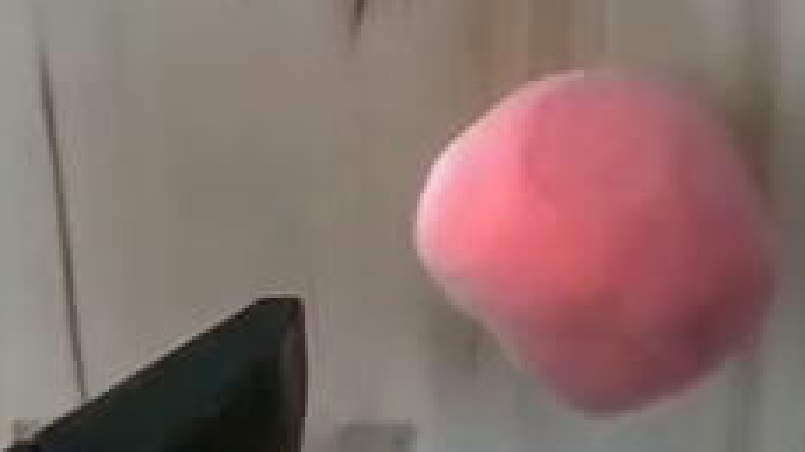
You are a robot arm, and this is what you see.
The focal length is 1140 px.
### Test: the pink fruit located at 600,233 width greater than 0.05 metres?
no

